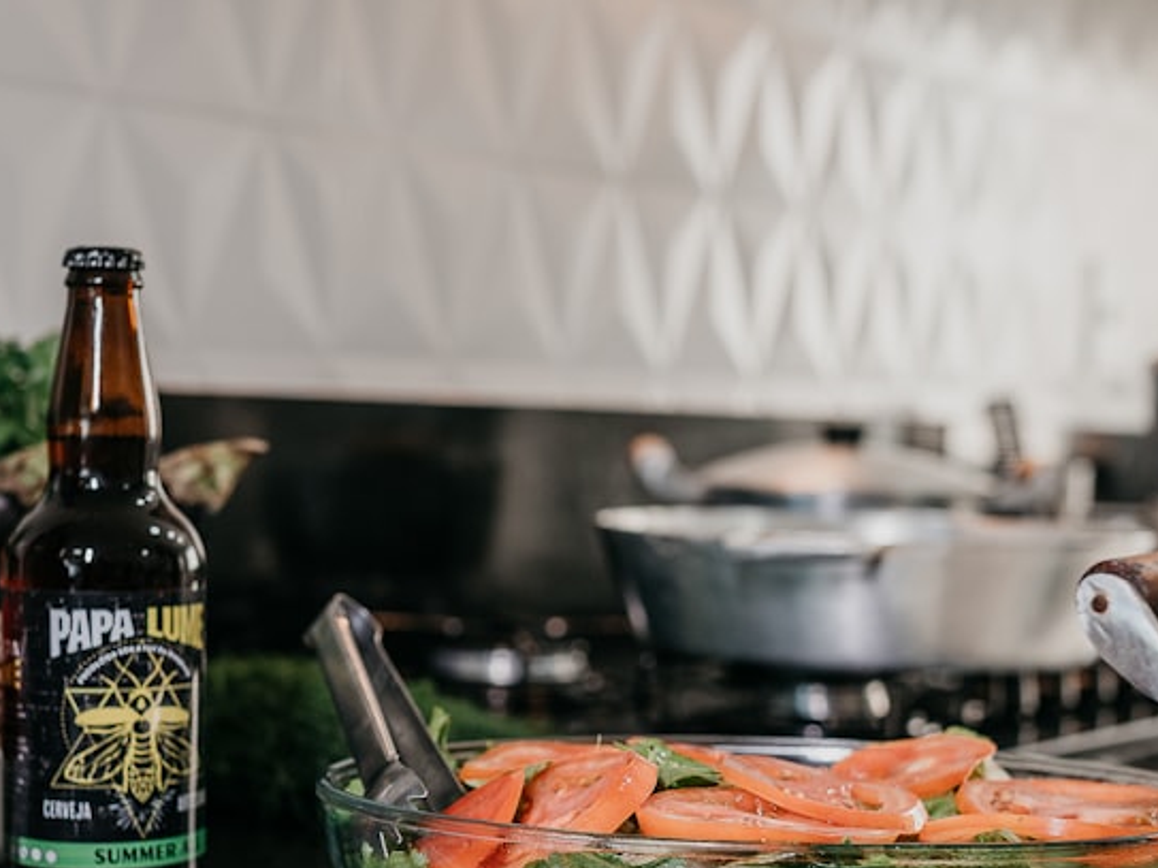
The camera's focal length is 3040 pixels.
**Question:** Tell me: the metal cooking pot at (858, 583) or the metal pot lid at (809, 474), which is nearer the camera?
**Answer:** the metal cooking pot

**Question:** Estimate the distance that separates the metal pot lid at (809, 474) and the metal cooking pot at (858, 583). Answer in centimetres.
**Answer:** 41.6 centimetres

